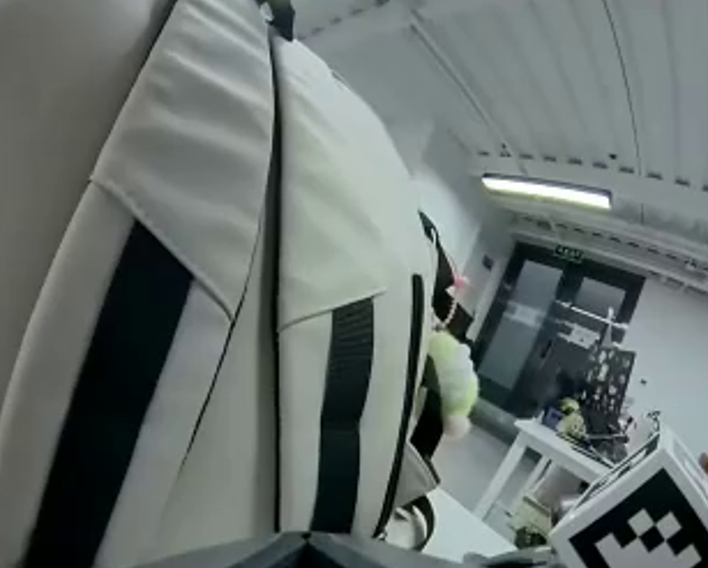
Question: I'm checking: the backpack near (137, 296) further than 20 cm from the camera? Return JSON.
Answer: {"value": false}

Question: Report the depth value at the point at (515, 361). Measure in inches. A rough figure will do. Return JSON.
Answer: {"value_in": 193}

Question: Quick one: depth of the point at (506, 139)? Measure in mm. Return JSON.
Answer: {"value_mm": 3432}

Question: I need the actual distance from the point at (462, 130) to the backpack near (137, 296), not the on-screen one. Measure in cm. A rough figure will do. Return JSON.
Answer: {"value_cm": 400}

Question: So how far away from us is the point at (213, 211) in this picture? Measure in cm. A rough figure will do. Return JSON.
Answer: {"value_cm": 12}

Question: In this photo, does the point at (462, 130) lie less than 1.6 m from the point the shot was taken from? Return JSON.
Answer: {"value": false}

